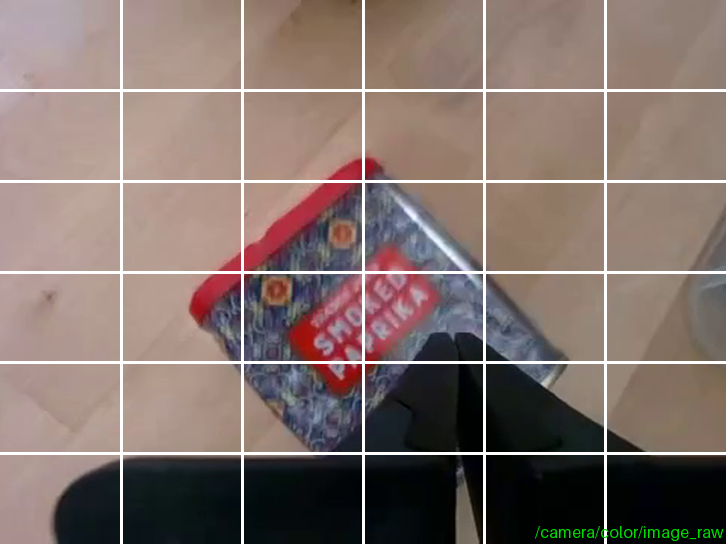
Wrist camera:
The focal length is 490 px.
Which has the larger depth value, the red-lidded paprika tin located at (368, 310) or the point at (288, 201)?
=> The point at (288, 201).
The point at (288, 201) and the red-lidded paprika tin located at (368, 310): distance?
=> 6.5 cm.
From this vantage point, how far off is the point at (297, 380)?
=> 12.2 cm.
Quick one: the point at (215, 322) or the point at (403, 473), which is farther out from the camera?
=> The point at (215, 322).
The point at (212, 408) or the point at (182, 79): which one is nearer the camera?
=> The point at (212, 408).
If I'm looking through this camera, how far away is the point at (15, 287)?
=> 16.2 cm.
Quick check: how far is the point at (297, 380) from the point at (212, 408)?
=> 4.9 cm.
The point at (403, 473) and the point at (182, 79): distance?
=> 18.5 cm.
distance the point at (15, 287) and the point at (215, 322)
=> 8.2 cm.
